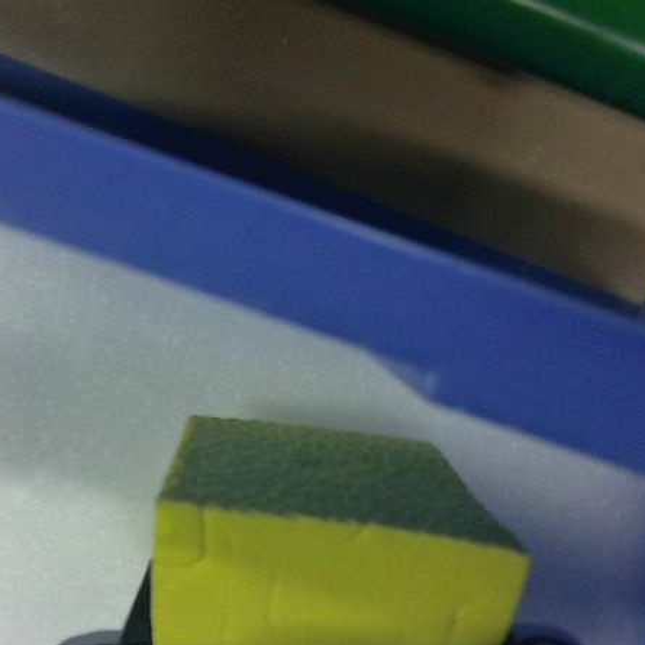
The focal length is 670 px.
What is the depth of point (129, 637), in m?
0.117
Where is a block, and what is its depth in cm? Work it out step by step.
Position in the image: (332, 564)
Opposite edges: (154, 556), (525, 556)
Apparent size = 525 - 154 = 371 px
Real size ≈ 5.9 cm
Distance from the camera = focal length * real size / apparent size = 670 * 5.9 / 371 = 10.7 cm
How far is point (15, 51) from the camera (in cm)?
19.7
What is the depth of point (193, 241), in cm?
7.3
